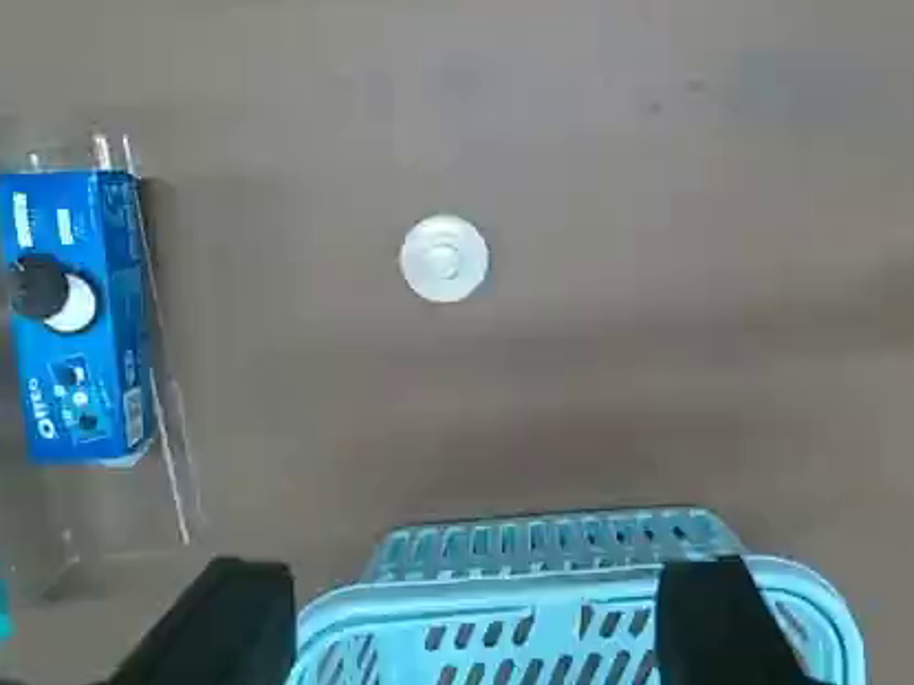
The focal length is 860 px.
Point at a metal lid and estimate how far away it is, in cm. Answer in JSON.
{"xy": [443, 261], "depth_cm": 58.2}
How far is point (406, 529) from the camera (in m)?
0.613
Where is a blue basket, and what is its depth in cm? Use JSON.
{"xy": [562, 672], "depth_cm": 63.8}
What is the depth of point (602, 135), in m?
0.583
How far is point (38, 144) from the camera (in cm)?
57.2
